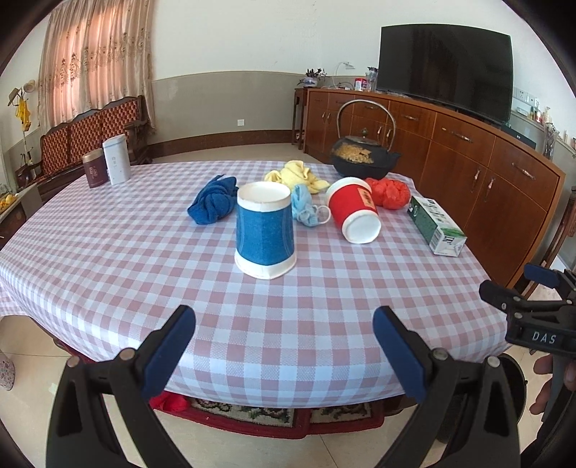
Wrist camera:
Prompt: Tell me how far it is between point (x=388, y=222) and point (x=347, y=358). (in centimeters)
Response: The estimated distance from point (x=347, y=358) to point (x=388, y=222) is 25 cm.

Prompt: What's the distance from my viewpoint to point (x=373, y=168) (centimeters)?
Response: The z-distance from the camera to point (x=373, y=168) is 41 cm.

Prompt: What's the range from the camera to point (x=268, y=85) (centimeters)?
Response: In camera coordinates, point (x=268, y=85) has a depth of 214 cm.

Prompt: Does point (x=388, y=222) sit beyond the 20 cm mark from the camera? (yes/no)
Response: Yes.

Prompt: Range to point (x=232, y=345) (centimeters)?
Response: Relative to the camera, point (x=232, y=345) sits at a depth of 17 cm.

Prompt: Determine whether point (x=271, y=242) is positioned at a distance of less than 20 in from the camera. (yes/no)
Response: Yes.

